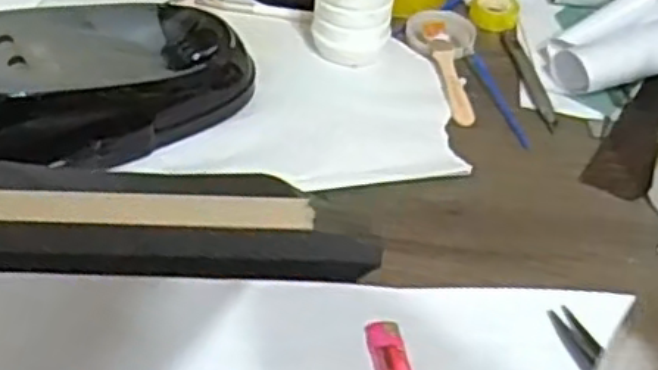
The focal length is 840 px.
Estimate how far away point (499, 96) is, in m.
0.802
